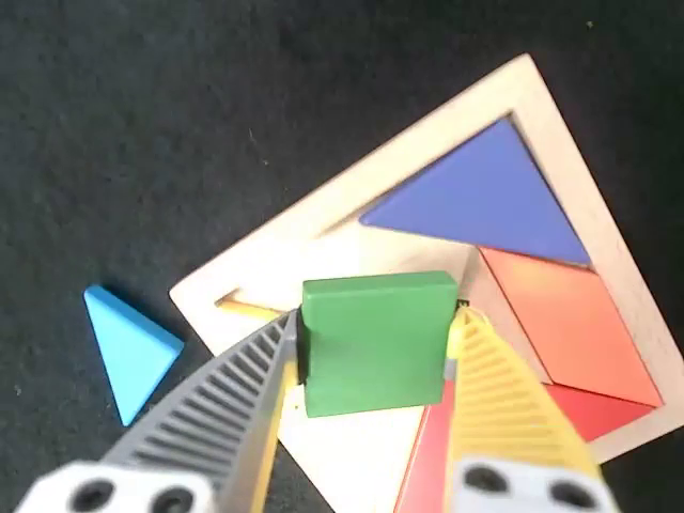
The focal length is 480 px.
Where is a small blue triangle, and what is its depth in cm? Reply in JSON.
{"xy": [483, 195], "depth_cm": 13.6}
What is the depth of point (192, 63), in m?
0.135
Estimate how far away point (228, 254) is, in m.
0.144
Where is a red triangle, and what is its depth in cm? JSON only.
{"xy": [594, 414], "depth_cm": 15.4}
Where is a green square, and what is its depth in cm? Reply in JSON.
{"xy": [376, 328], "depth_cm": 12.1}
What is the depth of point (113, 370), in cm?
15.5
